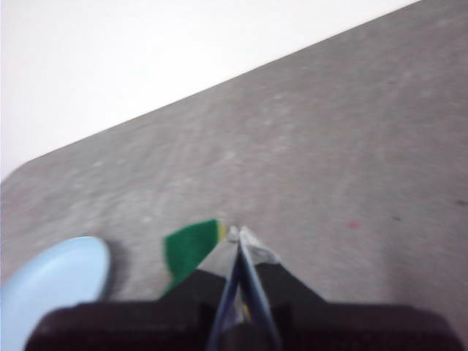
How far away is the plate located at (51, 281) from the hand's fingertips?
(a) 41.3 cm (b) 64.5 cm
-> a
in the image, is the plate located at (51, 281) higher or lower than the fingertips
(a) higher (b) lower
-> b
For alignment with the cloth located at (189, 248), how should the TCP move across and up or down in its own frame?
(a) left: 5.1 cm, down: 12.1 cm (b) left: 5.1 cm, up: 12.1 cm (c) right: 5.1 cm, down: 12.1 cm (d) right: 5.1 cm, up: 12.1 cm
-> a
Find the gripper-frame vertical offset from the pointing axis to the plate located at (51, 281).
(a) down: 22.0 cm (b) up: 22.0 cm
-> a
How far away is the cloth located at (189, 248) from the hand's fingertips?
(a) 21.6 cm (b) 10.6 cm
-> a
